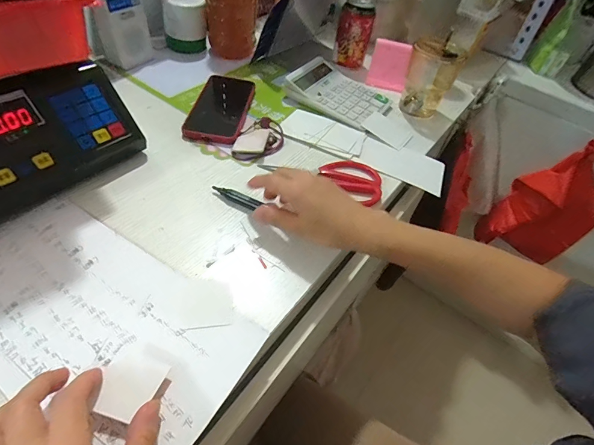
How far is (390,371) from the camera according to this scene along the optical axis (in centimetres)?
110.1

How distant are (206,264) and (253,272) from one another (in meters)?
0.049

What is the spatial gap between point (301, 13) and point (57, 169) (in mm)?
600

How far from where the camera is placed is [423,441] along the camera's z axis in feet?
3.450

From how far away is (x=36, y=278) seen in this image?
331 millimetres

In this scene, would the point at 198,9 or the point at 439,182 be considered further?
the point at 198,9

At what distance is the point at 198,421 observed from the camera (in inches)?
10.76

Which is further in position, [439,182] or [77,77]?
[439,182]

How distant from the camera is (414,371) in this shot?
3.551ft

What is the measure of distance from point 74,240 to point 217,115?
45.3 cm

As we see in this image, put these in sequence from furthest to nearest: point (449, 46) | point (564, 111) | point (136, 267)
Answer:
point (564, 111), point (449, 46), point (136, 267)

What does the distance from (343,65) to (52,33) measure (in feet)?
1.594

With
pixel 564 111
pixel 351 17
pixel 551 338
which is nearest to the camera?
pixel 551 338

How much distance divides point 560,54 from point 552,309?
69.3cm

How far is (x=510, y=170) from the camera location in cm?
103.2

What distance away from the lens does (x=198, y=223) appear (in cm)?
40.1

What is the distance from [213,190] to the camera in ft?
1.417

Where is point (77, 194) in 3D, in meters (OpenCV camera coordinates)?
(-0.250, -0.032, 0.400)

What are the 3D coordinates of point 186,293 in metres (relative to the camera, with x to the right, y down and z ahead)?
(-0.107, 0.068, 0.341)

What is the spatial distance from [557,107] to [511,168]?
0.276m

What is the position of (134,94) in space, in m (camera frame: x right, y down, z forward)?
(-0.249, -0.196, 0.539)

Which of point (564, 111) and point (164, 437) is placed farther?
point (564, 111)

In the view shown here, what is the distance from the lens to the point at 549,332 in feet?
0.991
